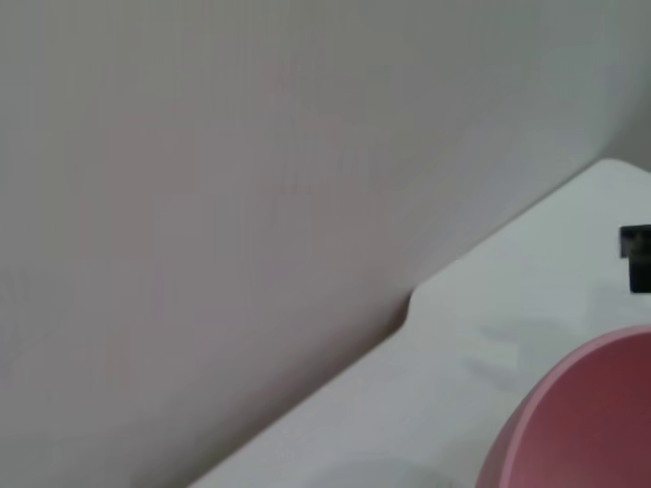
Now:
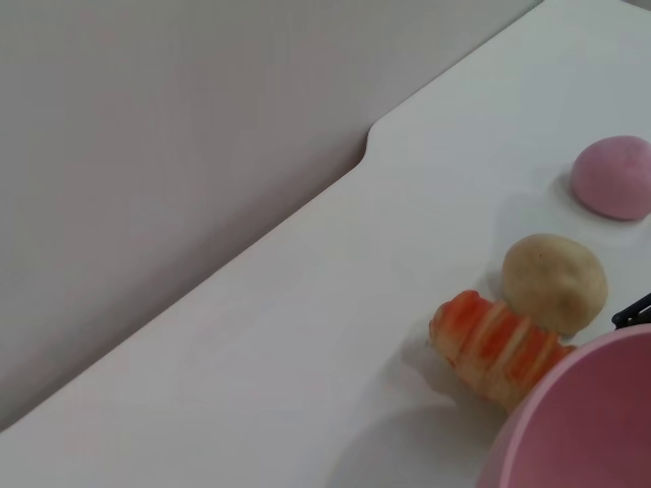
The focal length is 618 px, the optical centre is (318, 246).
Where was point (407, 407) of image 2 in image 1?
out of view
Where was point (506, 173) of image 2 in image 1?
[545, 362]
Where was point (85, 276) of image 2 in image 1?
[134, 457]
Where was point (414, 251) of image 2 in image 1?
[453, 444]
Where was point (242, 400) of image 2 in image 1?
out of view
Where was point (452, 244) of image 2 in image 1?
[491, 439]
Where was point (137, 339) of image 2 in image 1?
out of view
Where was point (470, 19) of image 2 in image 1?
[513, 201]
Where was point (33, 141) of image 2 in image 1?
[112, 348]
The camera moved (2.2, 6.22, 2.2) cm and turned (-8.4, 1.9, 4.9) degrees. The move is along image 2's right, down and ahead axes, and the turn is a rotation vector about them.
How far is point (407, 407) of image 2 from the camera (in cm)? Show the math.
Match in image 1: out of view, so can't triangulate
Estimated depth ≈ 35.5 cm
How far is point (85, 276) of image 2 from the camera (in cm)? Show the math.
Match in image 1: (134, 457)
Lens distortion: small
Without the rotation = (134, 457) rotated by (8.4, -1.9, -4.9) degrees = (134, 377)
Parallax in y = 377 - 276 = 101 px
Pixels from centre = 377 - 246 = 131 px
Depth = (focal length · move down - pixels from centre · move ahead) / parallax = (618 · 6.22 - 131 · 2.2) / 101 = (3843.96 - 288.2) / 101 = 3555.76 / 101 = 35.2 cm
